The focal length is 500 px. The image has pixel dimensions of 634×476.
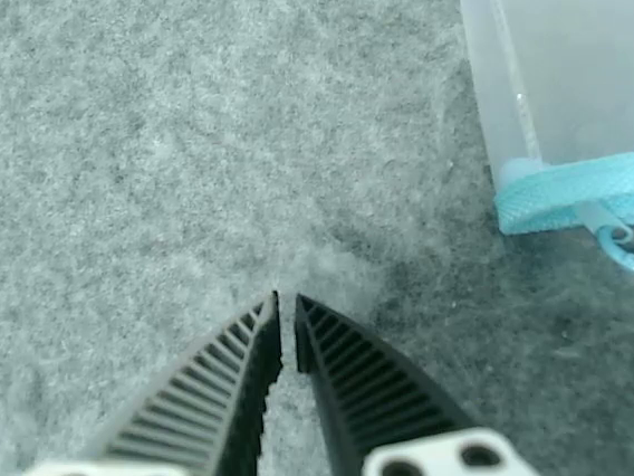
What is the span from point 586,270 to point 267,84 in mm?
114

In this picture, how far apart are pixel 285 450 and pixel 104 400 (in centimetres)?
6.3

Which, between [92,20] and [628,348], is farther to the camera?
[92,20]

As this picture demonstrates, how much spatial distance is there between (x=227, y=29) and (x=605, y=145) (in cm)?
12.7

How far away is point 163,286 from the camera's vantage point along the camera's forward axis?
169 mm

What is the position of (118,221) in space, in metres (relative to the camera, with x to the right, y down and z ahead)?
(-0.069, -0.006, 0.176)

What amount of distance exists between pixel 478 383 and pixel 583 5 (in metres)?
0.114

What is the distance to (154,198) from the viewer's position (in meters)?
0.174

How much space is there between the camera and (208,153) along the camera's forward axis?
0.172m

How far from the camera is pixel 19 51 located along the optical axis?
197 mm

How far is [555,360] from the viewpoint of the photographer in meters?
0.135

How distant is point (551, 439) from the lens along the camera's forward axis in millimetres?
133

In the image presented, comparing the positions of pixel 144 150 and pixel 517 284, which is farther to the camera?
pixel 144 150

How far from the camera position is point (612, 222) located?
0.432 feet

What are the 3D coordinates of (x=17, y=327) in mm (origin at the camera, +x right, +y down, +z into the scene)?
(-104, 31, 179)

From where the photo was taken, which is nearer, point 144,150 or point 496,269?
point 496,269

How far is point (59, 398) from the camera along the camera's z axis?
6.73 inches

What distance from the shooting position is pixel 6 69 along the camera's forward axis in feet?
0.646

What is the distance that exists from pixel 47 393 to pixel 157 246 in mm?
61

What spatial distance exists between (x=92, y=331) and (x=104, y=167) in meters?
0.057

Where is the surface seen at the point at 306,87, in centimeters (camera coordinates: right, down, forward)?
(-0.4, -5.0, 16.6)
